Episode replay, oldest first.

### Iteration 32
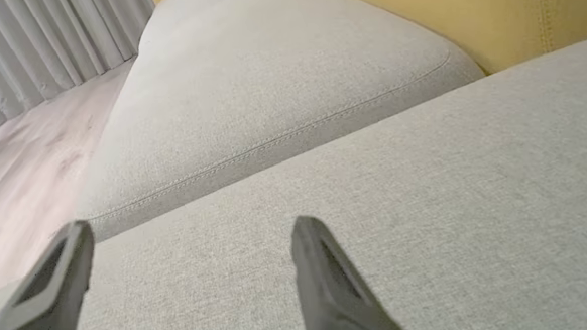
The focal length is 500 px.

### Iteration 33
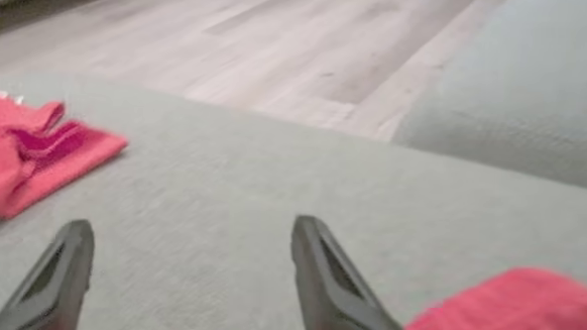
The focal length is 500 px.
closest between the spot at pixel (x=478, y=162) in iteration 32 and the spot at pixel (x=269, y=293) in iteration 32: The spot at pixel (x=269, y=293) in iteration 32
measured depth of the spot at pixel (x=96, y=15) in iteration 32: 338.0 centimetres
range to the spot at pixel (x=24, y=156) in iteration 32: 238.2 centimetres
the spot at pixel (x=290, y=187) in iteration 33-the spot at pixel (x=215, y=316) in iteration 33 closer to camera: The spot at pixel (x=215, y=316) in iteration 33
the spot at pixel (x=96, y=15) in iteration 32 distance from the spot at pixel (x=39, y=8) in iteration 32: 40.3 centimetres
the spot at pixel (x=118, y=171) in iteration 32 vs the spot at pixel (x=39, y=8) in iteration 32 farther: The spot at pixel (x=39, y=8) in iteration 32
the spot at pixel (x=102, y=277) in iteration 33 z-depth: 24.0 centimetres
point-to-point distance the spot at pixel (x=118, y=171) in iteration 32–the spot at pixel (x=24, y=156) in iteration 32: 208.0 centimetres
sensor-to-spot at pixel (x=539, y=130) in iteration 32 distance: 36.3 centimetres
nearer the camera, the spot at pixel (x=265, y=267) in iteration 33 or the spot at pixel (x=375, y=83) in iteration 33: The spot at pixel (x=265, y=267) in iteration 33
